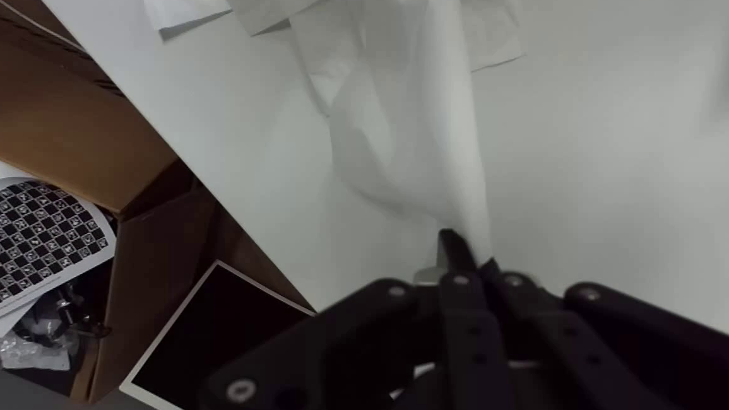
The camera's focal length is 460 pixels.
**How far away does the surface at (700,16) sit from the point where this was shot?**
293mm

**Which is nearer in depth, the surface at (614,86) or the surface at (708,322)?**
the surface at (614,86)

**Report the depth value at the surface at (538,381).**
90mm

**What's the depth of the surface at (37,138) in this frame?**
809mm

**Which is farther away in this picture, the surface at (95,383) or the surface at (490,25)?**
the surface at (95,383)

